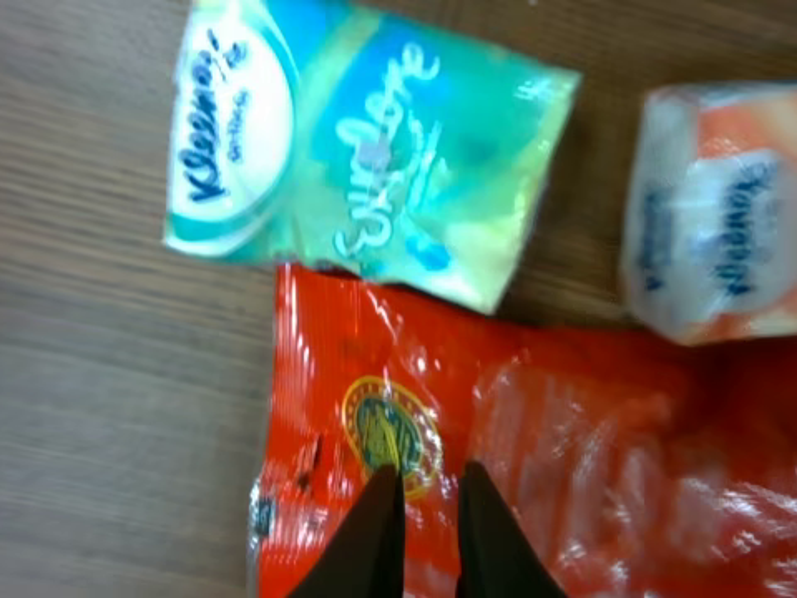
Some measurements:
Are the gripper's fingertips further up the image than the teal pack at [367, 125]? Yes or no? no
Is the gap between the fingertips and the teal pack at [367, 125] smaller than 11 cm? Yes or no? yes
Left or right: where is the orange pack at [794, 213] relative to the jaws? right
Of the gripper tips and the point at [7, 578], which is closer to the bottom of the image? the point at [7, 578]
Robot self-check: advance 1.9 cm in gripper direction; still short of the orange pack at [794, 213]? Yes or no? yes
